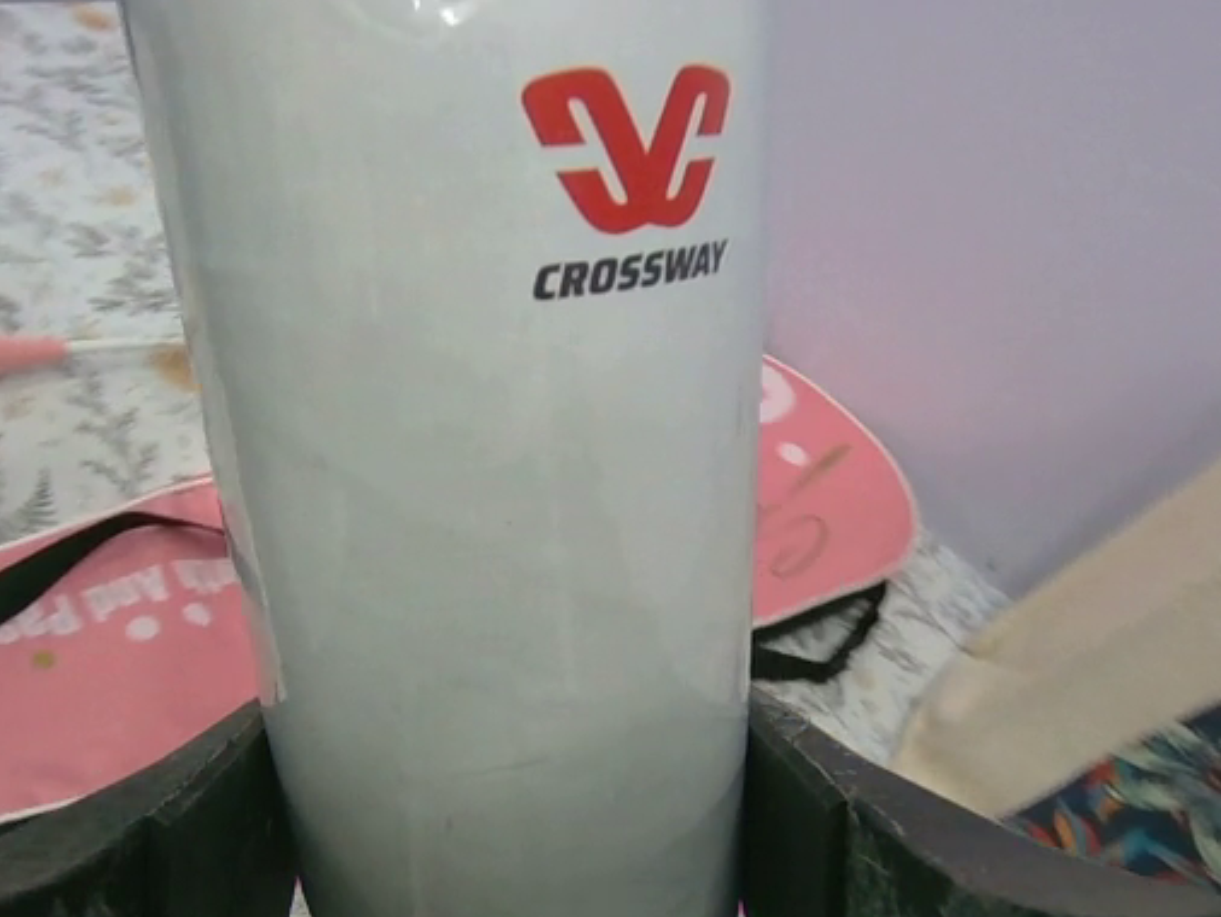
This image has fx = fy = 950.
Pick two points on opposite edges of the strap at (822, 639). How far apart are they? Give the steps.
Real size: about 4.3 cm
Endpoints: (811, 611), (837, 676)
Apparent size = sqrt((837 - 811)^2 + (676 - 611)^2) = 70 px
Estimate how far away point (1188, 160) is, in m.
0.504
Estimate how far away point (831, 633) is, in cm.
56.3
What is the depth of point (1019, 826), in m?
0.488
